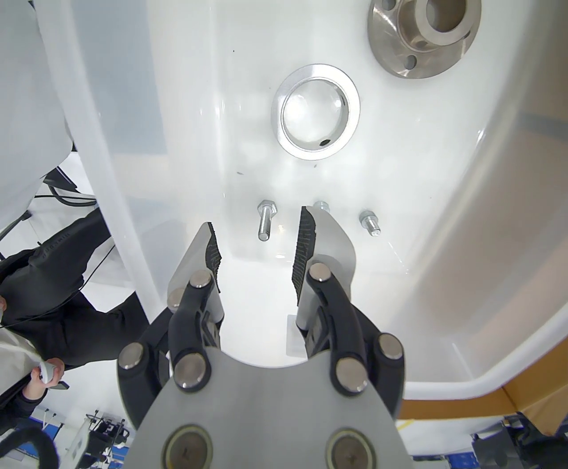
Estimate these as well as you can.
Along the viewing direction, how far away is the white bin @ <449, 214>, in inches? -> That's 6.1 inches.
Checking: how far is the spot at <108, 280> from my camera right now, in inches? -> I'd estimate 51.8 inches.
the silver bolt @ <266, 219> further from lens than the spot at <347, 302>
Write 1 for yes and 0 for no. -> 1
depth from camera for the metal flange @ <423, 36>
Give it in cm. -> I'd say 8.6 centimetres.
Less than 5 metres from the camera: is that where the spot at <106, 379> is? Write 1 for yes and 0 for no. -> 1
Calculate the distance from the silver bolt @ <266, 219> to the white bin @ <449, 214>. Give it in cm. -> It comes to 14.0 centimetres.
